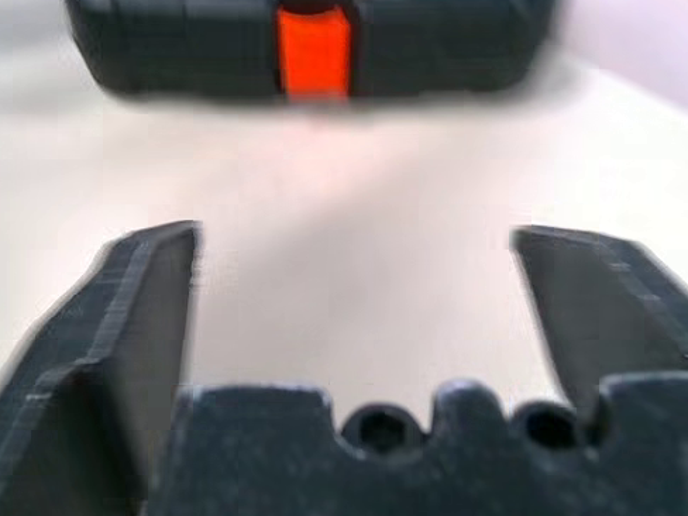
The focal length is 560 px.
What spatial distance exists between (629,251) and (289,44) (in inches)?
6.90

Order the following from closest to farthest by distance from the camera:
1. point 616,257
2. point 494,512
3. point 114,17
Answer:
point 494,512
point 616,257
point 114,17

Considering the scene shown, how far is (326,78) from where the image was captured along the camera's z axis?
0.23 meters

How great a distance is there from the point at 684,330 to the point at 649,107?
0.711 feet

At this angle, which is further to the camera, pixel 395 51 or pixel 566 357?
pixel 395 51

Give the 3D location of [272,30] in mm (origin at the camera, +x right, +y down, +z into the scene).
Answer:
(-28, -90, 215)

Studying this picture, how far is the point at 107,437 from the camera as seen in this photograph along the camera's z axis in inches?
2.50

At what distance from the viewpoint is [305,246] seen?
19.7cm

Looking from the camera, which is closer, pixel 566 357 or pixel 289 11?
pixel 566 357

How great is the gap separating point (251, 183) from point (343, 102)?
0.06 m

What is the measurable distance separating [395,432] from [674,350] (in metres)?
0.03

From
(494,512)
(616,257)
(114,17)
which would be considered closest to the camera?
(494,512)

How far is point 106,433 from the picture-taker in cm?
6.3

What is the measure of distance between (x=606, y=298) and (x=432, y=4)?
17.0cm

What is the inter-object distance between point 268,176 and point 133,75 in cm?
7.7

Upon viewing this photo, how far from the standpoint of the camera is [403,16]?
0.702 feet

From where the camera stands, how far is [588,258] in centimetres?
8.2

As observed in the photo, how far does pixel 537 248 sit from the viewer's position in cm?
10.0

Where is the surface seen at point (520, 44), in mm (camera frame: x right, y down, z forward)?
(74, -89, 230)

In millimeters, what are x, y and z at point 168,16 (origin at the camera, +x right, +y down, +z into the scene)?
(-69, -95, 211)

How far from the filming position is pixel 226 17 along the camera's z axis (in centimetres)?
21.1

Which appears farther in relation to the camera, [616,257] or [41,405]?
[616,257]

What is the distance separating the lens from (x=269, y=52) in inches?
8.75
